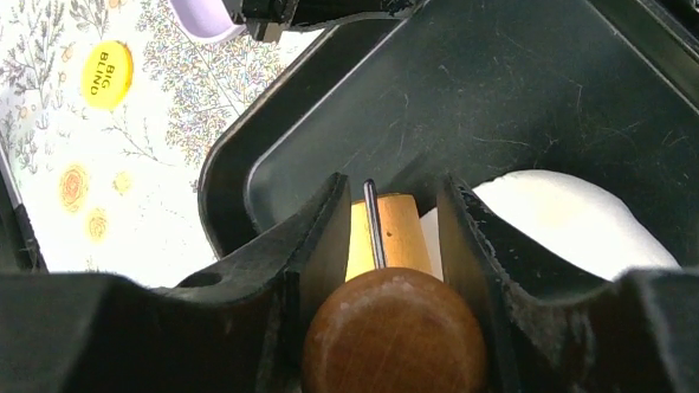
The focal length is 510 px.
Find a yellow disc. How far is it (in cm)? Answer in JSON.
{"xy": [109, 69], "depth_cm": 36.7}
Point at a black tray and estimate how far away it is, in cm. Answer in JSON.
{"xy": [541, 73], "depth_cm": 23.4}
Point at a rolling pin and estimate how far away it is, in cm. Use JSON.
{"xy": [394, 337], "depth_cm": 7.3}
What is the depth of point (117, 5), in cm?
38.1
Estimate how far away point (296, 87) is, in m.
0.27
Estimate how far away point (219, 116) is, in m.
0.32
